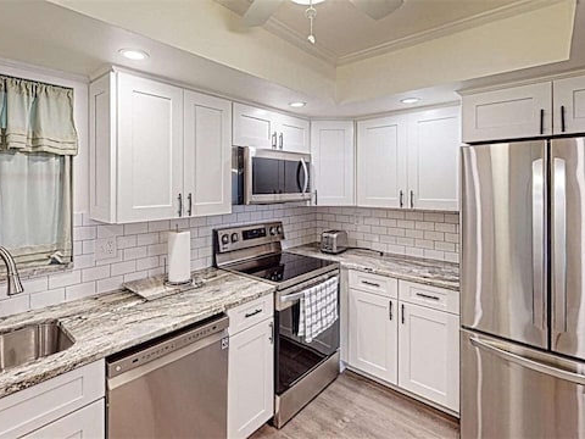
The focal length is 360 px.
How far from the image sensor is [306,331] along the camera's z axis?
2556 millimetres

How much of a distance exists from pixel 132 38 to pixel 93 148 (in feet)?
2.55

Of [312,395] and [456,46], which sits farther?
[312,395]

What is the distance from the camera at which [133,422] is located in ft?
5.09

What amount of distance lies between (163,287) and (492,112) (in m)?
2.24

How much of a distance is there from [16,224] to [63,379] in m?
0.94

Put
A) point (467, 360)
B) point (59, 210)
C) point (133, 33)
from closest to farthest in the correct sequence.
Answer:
point (133, 33)
point (59, 210)
point (467, 360)

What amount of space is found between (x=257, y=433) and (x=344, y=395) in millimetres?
786

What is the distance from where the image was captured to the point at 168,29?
1.58 m

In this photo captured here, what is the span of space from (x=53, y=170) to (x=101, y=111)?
43 cm

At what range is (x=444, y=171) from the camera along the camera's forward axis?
281 cm

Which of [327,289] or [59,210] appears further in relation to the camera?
[327,289]

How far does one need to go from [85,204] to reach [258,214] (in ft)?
4.90

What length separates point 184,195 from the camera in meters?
2.17

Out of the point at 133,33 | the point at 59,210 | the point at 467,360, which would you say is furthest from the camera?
the point at 467,360

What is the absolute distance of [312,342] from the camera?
2648 millimetres

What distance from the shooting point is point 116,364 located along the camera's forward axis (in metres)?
1.46

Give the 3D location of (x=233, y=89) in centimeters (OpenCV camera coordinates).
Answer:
(-39, -85, 231)

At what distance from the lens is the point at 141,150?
1.94 m

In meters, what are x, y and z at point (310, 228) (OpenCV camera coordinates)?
(0.17, 0.10, 3.83)

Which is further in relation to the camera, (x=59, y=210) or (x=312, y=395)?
(x=312, y=395)

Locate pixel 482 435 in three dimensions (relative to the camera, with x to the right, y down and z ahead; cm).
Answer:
(111, 129, 225)

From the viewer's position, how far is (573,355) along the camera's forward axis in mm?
1955
